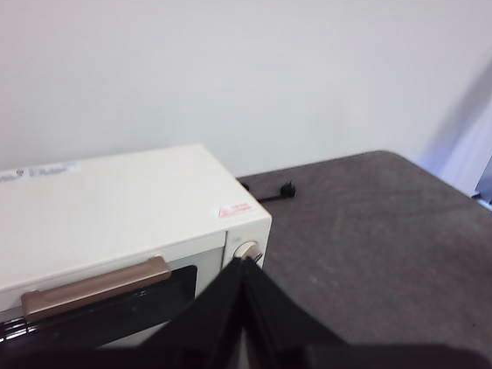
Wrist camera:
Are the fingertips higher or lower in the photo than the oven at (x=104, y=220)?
Lower.
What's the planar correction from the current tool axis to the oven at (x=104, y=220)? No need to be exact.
Left by 6 in, then down by 5 in.
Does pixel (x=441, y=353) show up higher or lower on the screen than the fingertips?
Lower.
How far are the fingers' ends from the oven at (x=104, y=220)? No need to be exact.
14 in.
